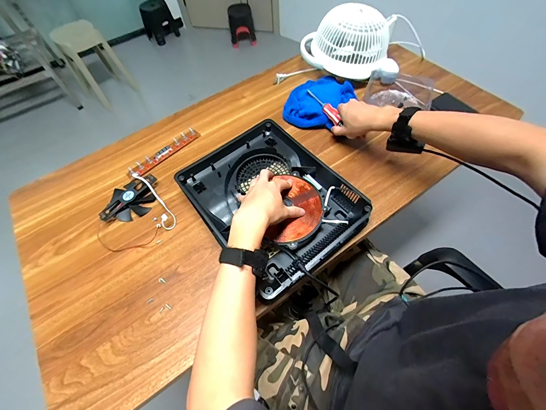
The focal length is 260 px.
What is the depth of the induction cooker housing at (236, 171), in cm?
55.6
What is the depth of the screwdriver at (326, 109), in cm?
67.3
